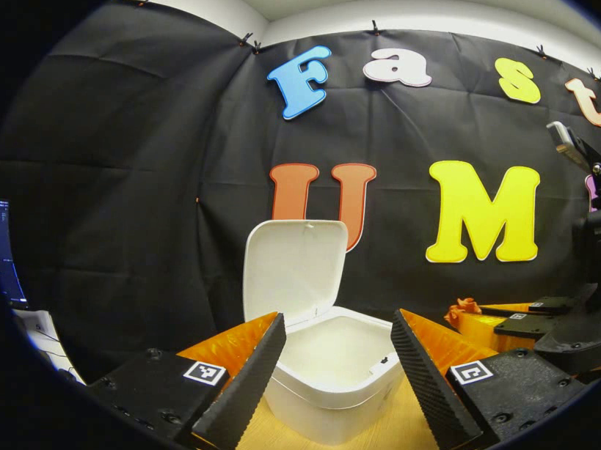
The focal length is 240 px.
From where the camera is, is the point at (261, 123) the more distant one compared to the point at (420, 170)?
Yes
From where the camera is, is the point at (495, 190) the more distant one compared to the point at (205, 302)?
No
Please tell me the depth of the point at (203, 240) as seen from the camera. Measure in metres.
0.733 m
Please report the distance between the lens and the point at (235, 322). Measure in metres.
0.717 m
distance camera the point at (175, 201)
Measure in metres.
0.672 m
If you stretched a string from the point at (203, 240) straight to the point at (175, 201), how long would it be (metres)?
0.172 m
